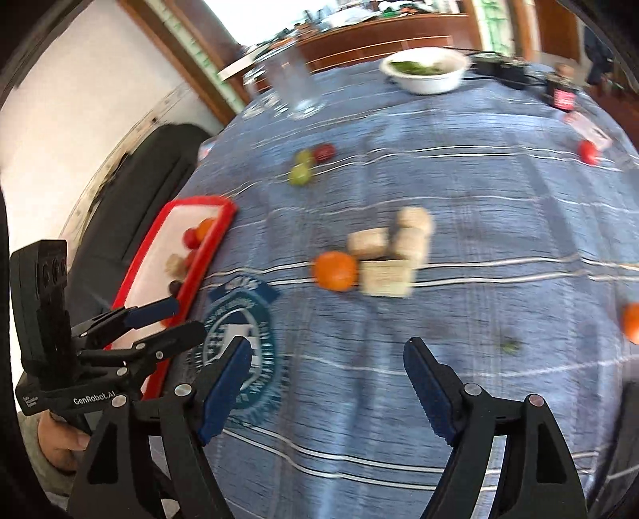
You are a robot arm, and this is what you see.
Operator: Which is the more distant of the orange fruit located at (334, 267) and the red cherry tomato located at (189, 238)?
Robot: The red cherry tomato.
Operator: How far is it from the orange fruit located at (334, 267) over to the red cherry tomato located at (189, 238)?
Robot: 22.5 centimetres.
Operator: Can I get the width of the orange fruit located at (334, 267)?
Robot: 3.6 centimetres.
